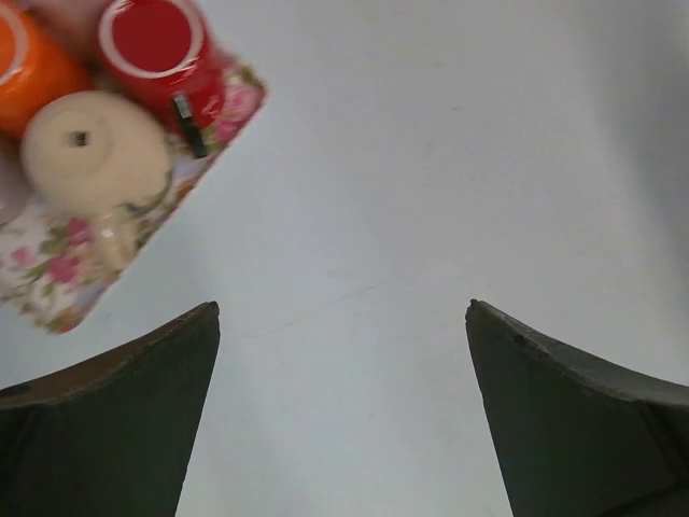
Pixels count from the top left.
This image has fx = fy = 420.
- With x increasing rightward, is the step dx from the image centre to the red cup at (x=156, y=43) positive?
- no
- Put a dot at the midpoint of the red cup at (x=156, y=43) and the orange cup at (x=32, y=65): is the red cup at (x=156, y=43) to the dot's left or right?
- right
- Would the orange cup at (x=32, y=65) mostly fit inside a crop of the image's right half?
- no
